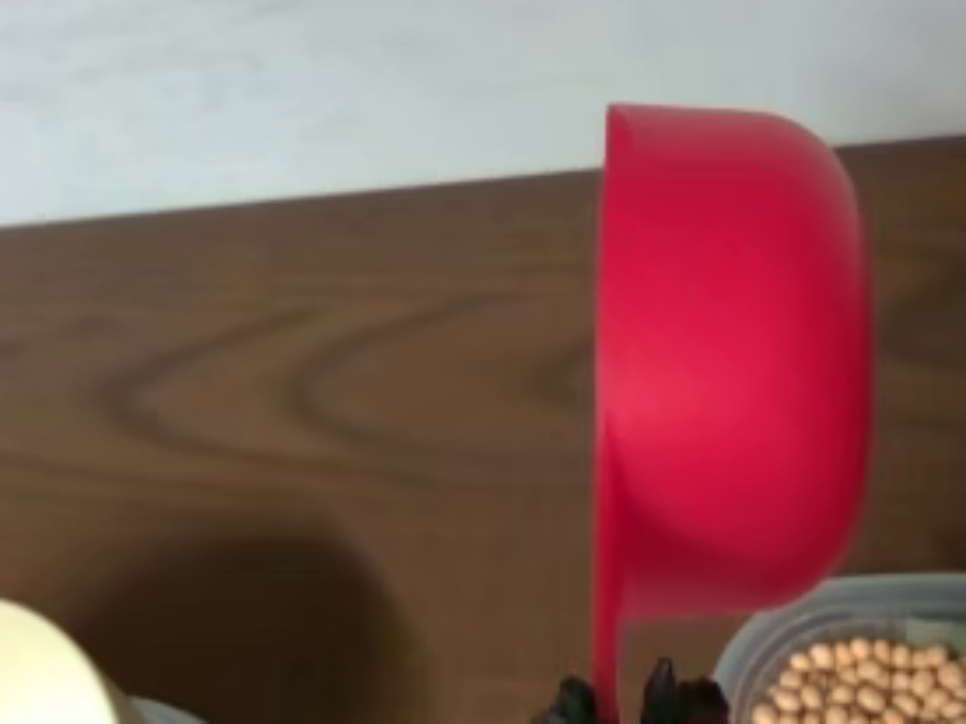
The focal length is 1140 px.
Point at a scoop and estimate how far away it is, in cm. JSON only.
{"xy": [733, 271], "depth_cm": 9.5}
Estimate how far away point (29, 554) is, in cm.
46.2
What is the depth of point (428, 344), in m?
0.464
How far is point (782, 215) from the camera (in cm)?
9.8
